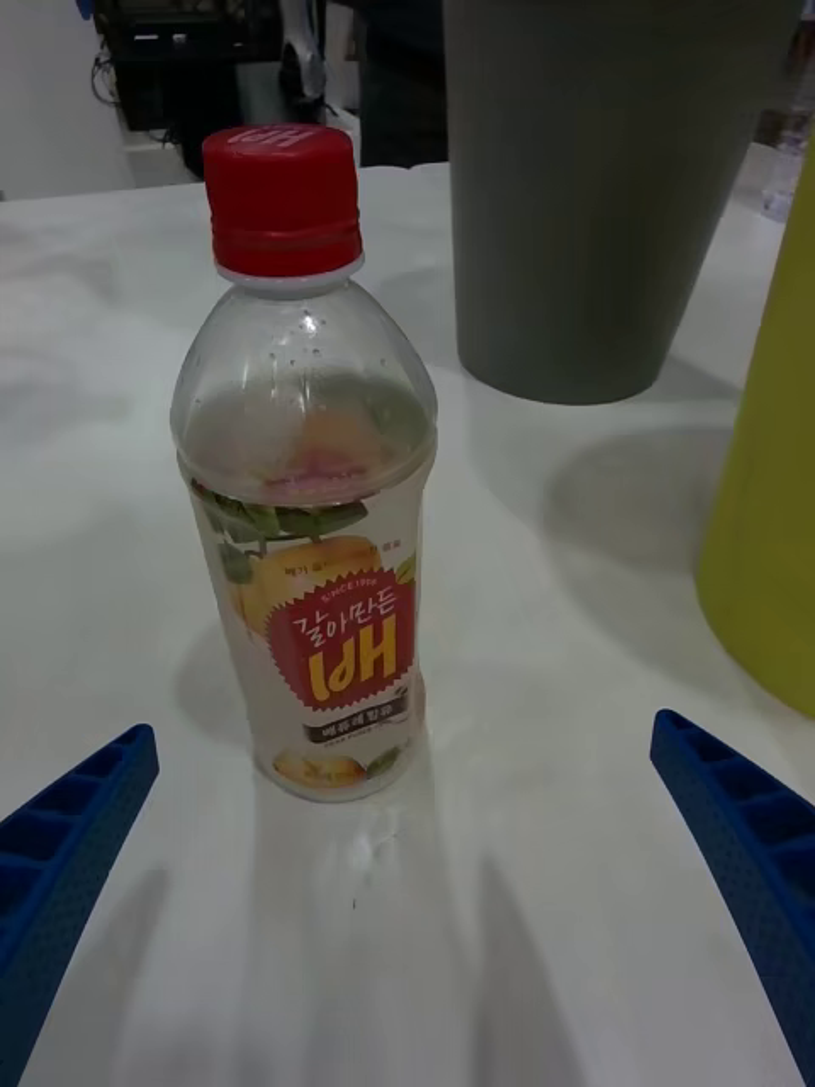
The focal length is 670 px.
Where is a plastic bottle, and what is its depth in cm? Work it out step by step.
Pixel: (314, 491)
Opposite edges: (179, 465), (432, 465)
Apparent size = 432 − 179 = 253 px
Actual size ≈ 6.2 cm
Depth = focal length × actual size / apparent size = 670 × 6.2 / 253 = 16.4 cm
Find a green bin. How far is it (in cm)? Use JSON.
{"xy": [775, 546], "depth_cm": 25.6}
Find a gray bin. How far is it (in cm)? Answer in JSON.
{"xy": [595, 189], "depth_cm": 35.8}
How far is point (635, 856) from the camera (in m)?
0.23
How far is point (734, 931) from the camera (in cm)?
21.4
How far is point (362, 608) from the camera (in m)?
0.18
